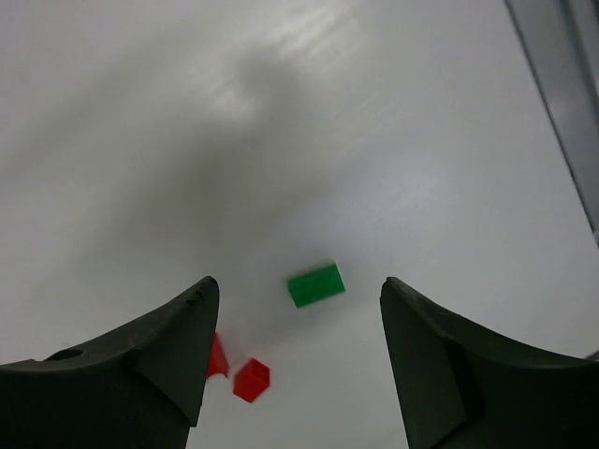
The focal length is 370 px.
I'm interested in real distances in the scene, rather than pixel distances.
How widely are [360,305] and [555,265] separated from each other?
5.17 inches

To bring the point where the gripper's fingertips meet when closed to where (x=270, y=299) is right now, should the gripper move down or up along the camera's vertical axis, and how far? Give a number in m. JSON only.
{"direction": "down", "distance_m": 0.022}

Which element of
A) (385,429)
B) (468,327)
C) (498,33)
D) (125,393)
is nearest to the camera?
(125,393)

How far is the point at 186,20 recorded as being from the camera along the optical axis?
0.168 m

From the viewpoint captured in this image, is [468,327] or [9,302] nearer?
[468,327]

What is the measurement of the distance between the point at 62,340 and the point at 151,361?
0.187 metres

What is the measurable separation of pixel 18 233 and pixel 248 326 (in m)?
0.138

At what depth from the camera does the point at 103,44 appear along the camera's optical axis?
0.168 m

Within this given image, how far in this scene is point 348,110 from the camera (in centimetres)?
19.0

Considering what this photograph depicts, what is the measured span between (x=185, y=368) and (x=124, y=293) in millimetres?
133

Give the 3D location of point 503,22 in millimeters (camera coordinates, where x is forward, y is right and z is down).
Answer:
(182, 100, -102)

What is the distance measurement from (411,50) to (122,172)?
0.526 ft

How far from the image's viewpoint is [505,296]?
244 millimetres

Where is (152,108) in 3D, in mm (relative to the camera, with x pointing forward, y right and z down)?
(180, -75, -59)

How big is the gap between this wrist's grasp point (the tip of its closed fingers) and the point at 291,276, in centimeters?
7.4

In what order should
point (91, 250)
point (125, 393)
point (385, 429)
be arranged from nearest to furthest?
1. point (125, 393)
2. point (91, 250)
3. point (385, 429)

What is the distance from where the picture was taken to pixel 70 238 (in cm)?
20.0

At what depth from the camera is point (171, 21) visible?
16.8cm

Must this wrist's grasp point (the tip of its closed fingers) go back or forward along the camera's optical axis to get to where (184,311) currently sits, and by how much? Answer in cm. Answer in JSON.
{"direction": "back", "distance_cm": 4.4}

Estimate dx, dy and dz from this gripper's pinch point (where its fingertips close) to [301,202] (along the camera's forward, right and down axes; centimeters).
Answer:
(5.7, 0.1, -3.7)

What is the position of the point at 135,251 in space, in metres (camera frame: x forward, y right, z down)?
(0.207, -0.095, 0.014)

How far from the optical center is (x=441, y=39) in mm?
182

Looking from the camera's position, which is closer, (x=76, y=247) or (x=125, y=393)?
(x=125, y=393)

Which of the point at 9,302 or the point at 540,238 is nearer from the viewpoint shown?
the point at 9,302

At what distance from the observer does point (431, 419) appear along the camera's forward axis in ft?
0.301

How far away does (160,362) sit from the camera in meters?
0.086

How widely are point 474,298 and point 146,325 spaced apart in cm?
21.4
